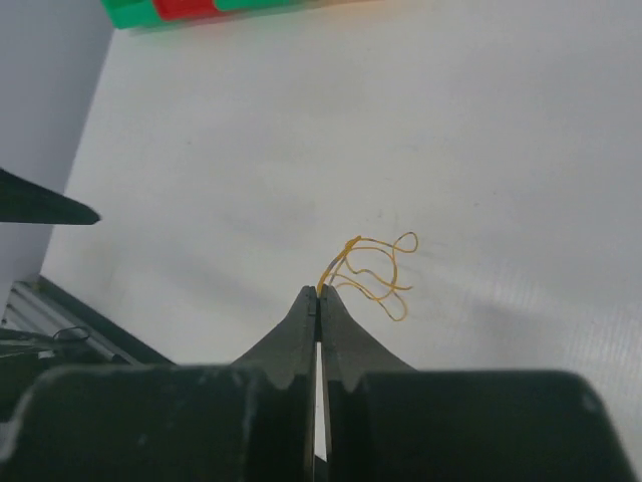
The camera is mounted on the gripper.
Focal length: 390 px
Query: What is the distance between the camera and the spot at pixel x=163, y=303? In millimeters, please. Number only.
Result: 504
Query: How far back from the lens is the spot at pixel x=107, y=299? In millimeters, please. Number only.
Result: 566
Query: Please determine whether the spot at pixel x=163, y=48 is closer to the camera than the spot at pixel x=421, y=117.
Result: no
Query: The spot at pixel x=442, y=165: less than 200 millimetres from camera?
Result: no
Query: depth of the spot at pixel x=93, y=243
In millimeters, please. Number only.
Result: 609
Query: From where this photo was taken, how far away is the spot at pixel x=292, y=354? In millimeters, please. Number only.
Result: 83
